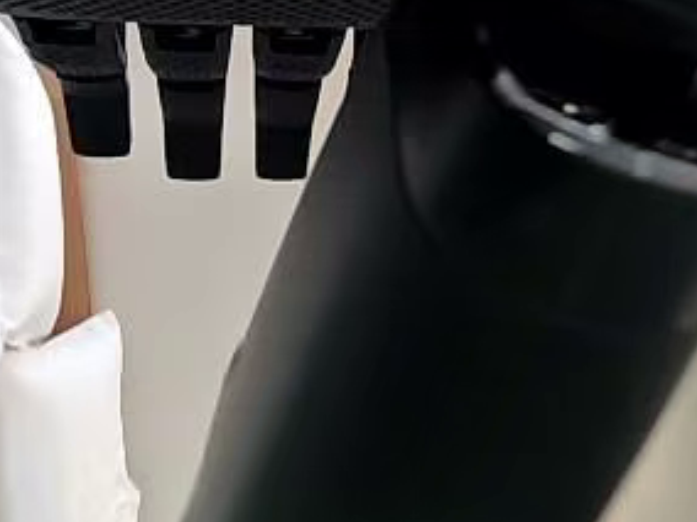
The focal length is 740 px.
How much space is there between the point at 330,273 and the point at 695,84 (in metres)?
0.037

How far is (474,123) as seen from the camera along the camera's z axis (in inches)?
2.50

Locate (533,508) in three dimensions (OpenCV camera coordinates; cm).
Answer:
(1.8, 2.4, 8.0)

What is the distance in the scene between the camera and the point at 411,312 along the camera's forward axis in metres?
0.072

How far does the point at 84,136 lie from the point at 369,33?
100mm

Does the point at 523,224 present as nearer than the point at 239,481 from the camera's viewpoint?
Yes

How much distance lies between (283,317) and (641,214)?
3.9cm

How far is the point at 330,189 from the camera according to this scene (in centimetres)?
7.7

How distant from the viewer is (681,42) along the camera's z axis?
0.218 ft

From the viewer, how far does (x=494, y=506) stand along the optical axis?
8.0 cm

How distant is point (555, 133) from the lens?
0.063 m

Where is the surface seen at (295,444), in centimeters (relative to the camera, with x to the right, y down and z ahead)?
(-0.6, 1.9, 8.2)

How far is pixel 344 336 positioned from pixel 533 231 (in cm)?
2.2

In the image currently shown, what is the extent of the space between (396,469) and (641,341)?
26 mm

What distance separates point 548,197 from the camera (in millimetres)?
64

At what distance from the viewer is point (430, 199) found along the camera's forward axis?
0.067m

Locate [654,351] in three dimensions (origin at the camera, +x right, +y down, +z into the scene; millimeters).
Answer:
(27, 8, 72)

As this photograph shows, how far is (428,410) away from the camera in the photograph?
7.5cm
